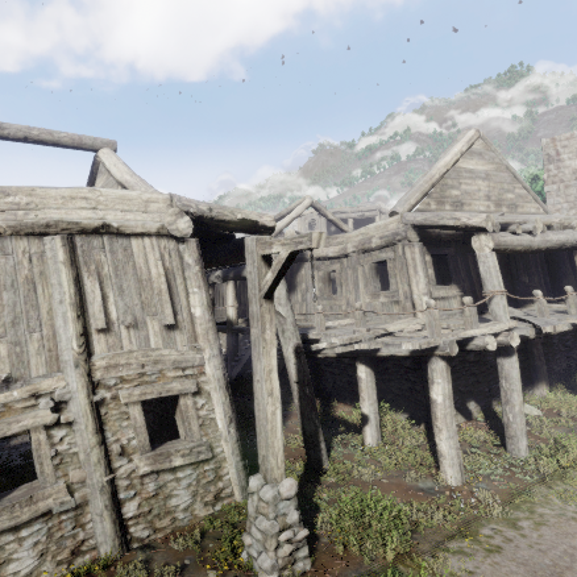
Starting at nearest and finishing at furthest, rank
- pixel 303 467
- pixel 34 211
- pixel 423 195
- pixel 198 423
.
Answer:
pixel 34 211 → pixel 198 423 → pixel 303 467 → pixel 423 195

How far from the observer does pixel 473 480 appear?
8.99m

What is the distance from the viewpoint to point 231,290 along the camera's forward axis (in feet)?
54.8

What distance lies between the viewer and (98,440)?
648cm

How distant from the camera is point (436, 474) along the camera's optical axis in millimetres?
9230

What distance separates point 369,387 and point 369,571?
4848 millimetres

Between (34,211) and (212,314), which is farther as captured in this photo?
(212,314)

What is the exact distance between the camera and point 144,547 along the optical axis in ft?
22.0

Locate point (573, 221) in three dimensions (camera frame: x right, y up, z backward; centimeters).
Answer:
(816, 197, -1329)

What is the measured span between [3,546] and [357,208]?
34.1 meters

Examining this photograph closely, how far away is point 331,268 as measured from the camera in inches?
594

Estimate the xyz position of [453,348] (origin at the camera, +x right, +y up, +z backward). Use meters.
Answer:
(3.15, -1.15, -8.74)

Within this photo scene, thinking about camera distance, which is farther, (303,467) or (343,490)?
(303,467)

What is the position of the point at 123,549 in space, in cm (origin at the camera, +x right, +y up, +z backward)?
(-262, -409, -649)

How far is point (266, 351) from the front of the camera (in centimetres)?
618

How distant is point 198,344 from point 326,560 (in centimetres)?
394

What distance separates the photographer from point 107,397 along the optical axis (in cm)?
676

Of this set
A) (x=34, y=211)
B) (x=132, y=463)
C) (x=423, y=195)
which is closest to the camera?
(x=34, y=211)

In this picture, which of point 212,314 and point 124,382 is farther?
point 212,314

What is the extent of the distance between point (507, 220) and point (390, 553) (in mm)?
9474

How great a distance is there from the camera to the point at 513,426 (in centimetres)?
1019

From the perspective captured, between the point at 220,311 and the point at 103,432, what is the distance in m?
15.9

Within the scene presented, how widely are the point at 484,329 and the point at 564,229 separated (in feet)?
19.8
